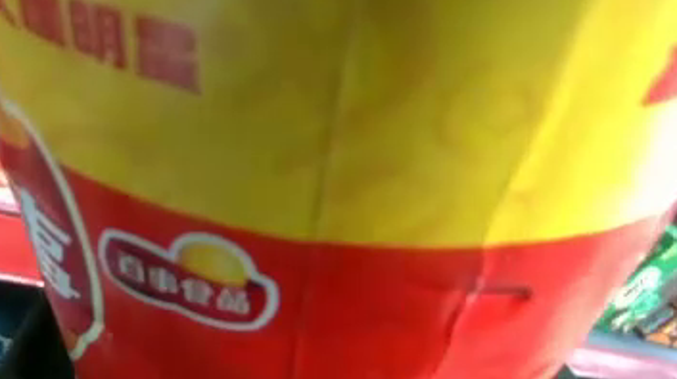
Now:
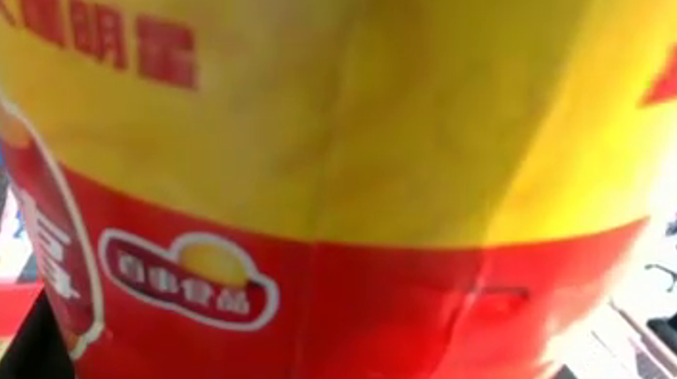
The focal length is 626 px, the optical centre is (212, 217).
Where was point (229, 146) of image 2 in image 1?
moved
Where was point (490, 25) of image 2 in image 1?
moved
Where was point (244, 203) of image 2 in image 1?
moved
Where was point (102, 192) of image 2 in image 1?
on the gripper
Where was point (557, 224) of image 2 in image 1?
on the gripper
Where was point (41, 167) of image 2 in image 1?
on the gripper
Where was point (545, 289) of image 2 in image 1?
on the gripper
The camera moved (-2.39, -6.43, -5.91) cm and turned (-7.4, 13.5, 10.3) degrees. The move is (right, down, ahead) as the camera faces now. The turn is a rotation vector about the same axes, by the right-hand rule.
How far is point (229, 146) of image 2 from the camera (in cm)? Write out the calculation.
Same point in image 1: it moved, so can't triangulate
Depth ≈ 4.4 cm
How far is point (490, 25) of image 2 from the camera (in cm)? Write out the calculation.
Same point in image 1: it moved, so can't triangulate
Depth ≈ 3.7 cm
